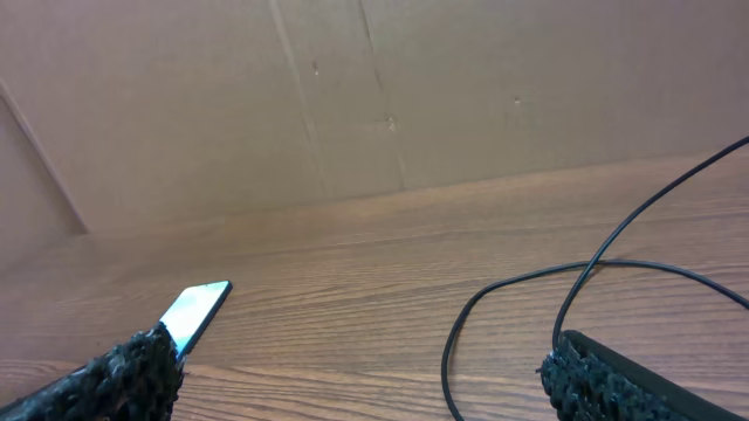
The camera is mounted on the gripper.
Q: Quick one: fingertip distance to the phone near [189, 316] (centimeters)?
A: 44.7 centimetres
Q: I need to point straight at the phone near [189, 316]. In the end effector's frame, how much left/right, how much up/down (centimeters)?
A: 22.7 centimetres left, 24.4 centimetres down
